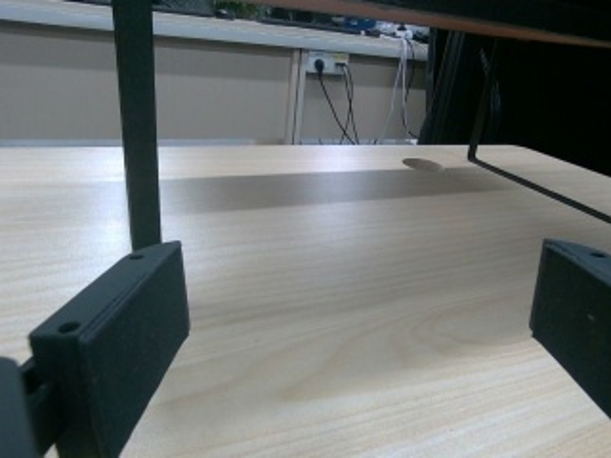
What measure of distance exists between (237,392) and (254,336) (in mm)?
36

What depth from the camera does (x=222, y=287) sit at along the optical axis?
0.25m

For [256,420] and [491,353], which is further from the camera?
[491,353]

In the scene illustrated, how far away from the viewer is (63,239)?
27.8 cm

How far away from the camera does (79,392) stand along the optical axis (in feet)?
0.21

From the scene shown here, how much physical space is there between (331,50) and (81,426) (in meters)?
1.60

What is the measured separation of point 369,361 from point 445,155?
0.48 meters

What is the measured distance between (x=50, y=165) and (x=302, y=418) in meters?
0.35

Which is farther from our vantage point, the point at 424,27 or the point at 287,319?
the point at 424,27

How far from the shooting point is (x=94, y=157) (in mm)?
426

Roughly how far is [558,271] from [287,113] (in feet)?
5.12

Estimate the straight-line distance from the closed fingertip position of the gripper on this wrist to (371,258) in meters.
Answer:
0.19

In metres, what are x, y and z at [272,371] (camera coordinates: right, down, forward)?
(-0.015, 0.065, 0.191)

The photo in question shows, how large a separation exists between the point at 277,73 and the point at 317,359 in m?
1.44

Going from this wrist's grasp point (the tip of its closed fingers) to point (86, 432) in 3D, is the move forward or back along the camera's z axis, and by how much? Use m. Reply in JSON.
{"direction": "back", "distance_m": 0.047}

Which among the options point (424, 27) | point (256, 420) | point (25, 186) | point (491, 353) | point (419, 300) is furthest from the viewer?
point (424, 27)

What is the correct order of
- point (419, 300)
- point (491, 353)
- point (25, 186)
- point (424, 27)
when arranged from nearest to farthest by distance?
point (491, 353), point (419, 300), point (25, 186), point (424, 27)

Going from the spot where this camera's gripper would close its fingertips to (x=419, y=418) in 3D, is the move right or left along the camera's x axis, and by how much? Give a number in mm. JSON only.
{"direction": "right", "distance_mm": 33}

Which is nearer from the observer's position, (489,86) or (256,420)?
(256,420)

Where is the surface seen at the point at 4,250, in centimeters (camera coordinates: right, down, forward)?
(-18.1, 1.3, 25.9)

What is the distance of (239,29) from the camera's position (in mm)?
1372

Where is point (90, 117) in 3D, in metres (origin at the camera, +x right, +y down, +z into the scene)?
(-0.693, -0.362, 1.373)

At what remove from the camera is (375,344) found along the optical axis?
0.21 m

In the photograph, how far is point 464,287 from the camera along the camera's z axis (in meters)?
0.28

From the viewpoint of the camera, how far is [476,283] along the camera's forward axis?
0.28 metres

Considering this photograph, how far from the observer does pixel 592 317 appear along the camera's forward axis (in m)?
0.08

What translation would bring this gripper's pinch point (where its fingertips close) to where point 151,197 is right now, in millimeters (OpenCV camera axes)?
(-81, -21, 68)
